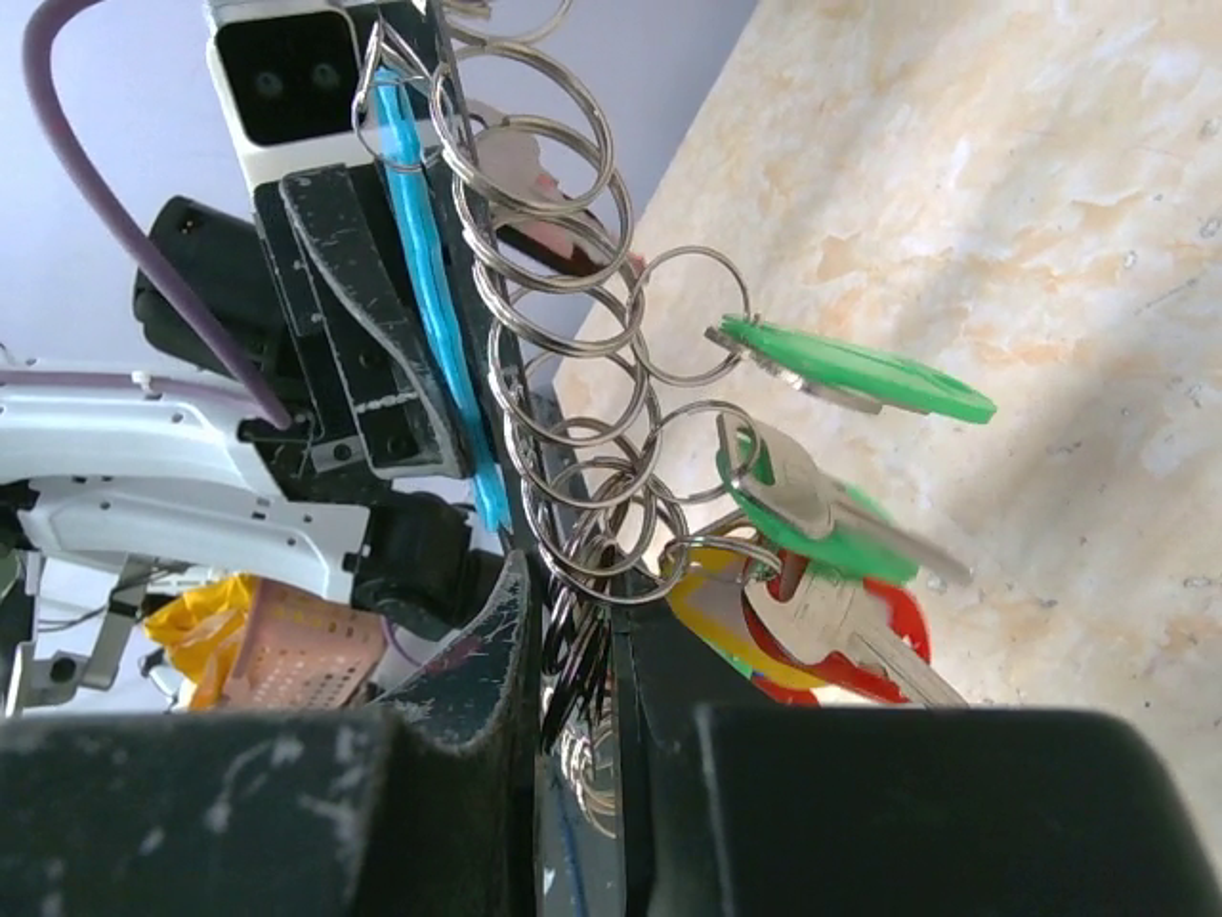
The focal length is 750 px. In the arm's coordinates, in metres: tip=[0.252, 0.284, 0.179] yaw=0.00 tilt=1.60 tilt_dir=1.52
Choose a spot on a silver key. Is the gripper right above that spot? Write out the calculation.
Silver key: pixel (829, 616)
Where the gripper would land: (1076, 747)
Gap right in the image ~ 0.019 m, ignoring height (the point only appears left of the landing spot because of the viewpoint)
Gap up in the image ~ -0.006 m, ignoring height (the point only appears above the landing spot because of the viewpoint)
Image right, in the arm's axes = (cos(yaw), sin(yaw)) = (cos(0.00), sin(0.00)) = (1.000, 0.000)
Image up, in the arm's axes = (-sin(yaw), cos(yaw)) = (0.000, 1.000)
Move = gap right * image right + gap up * image up = 0.019 * (1.000, 0.000) + (-0.006) * (0.000, 1.000) = (0.019, -0.006) m
Goal = tip + move = (0.252, 0.284) + (0.019, -0.006) = (0.271, 0.278) m
Distance to move = sqrt(0.019**2 + (-0.006)**2) = 0.01992 m
Lined up (within 0.02 m)? 0.01992 < 0.02, so yes
